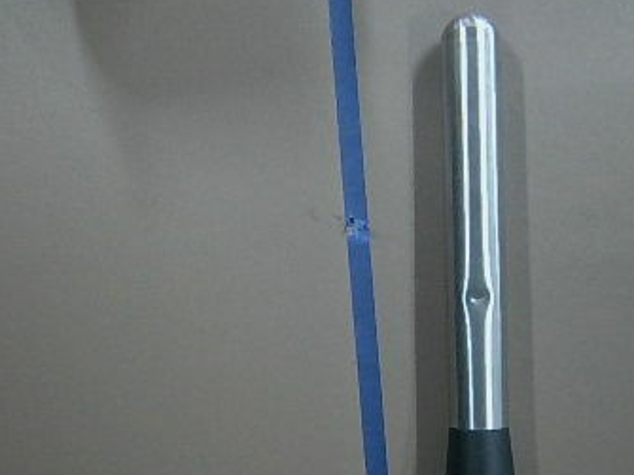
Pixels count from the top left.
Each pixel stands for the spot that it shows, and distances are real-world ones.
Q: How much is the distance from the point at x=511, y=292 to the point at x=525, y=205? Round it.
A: 4 cm
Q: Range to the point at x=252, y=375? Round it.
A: 39 cm
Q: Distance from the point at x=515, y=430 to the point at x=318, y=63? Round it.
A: 18 cm
